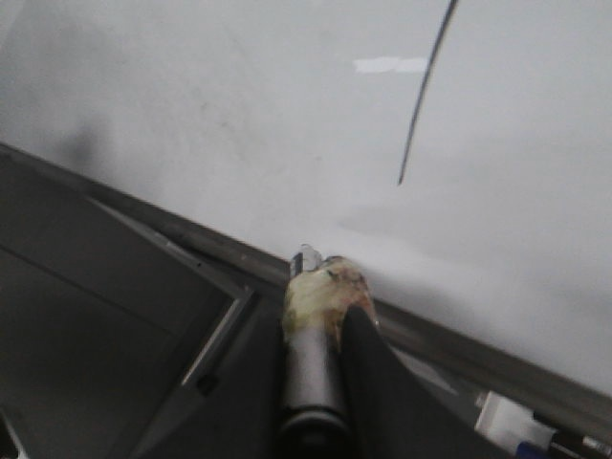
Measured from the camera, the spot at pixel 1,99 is 56.4 cm away.
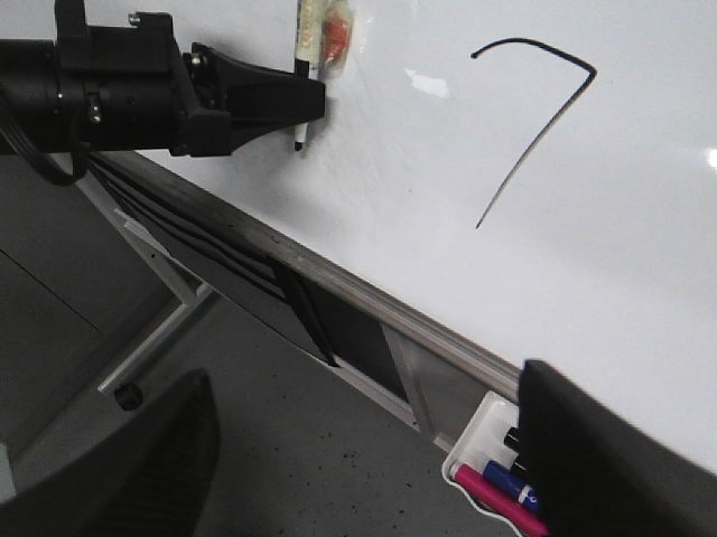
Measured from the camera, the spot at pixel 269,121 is 32.1 cm away.
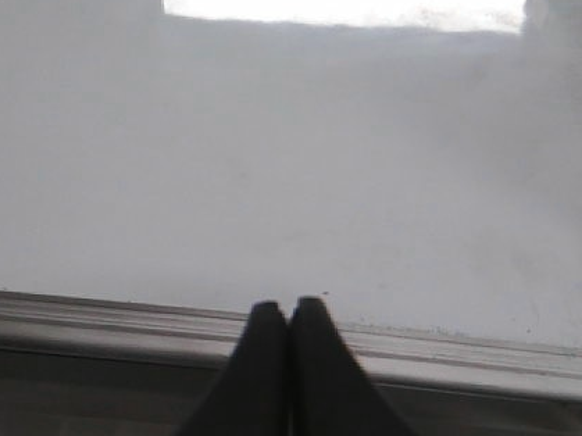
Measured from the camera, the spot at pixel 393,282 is 27.6 cm away.
